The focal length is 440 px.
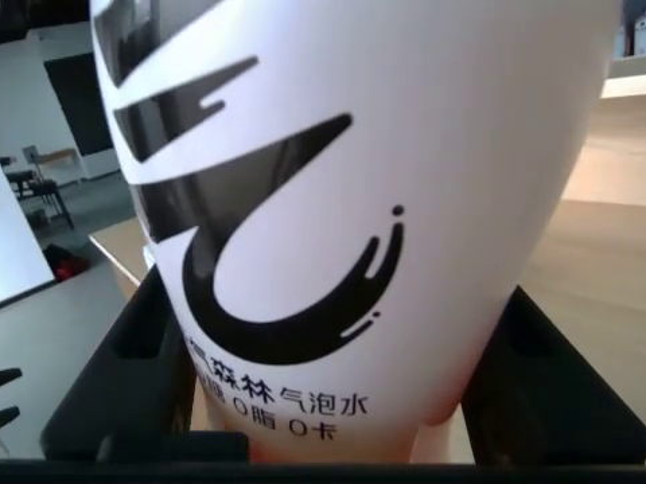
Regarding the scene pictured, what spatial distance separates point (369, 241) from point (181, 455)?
40 millimetres

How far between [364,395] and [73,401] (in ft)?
0.15

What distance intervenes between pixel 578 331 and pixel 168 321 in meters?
0.40

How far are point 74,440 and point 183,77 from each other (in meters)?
0.06

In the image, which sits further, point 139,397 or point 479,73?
point 139,397

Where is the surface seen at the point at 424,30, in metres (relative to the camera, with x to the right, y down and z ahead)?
(0.010, -0.022, 0.047)

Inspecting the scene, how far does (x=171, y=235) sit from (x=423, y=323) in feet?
0.13

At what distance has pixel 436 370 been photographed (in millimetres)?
74

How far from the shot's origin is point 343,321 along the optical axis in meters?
0.06

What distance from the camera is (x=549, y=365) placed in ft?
0.27

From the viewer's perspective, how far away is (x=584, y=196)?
0.62 meters

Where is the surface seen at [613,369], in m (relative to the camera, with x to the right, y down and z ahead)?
(0.216, 0.095, 0.345)

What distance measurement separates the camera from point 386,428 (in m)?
0.08

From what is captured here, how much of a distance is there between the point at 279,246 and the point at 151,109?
0.94 inches

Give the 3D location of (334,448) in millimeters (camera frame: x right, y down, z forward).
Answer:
(2, 37, 78)

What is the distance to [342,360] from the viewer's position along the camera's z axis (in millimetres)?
67

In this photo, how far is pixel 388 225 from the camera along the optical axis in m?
0.06

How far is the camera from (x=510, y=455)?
0.08 meters

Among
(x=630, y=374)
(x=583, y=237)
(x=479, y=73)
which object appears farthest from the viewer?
(x=583, y=237)

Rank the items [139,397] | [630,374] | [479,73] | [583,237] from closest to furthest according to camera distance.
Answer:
[479,73], [139,397], [630,374], [583,237]

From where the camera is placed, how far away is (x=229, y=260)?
6.0 cm

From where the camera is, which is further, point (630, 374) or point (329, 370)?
point (630, 374)

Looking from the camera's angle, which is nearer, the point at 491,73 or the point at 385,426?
the point at 491,73
